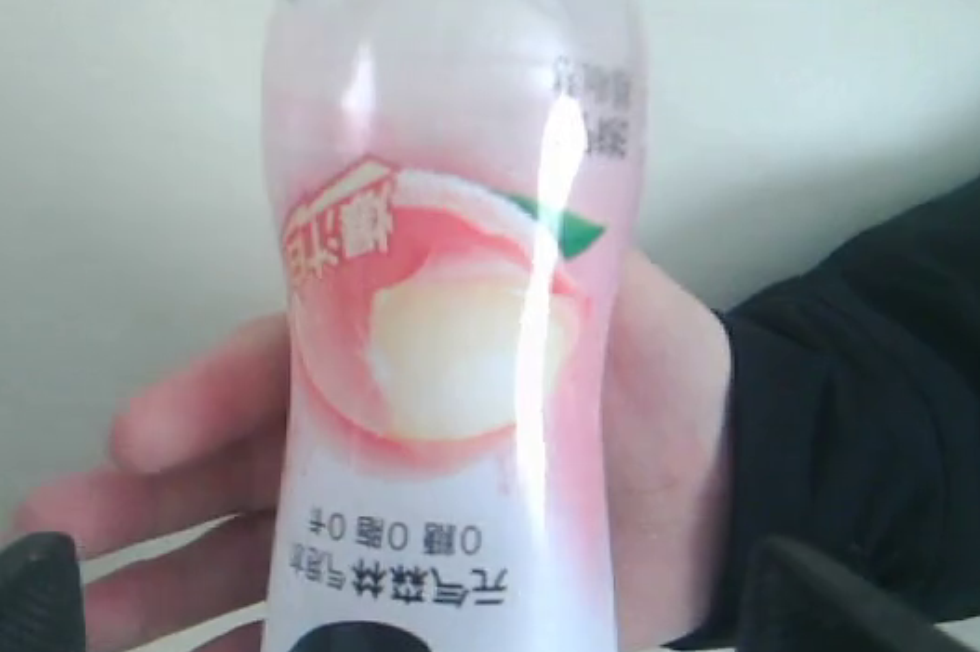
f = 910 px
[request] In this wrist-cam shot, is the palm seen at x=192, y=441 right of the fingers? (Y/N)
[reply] N
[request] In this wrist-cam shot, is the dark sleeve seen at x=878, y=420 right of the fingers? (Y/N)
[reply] Y
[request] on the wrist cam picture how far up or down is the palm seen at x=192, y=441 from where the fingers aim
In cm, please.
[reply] Up by 0.1 cm
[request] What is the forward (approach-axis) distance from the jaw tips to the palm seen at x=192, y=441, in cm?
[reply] Approx. 4.7 cm
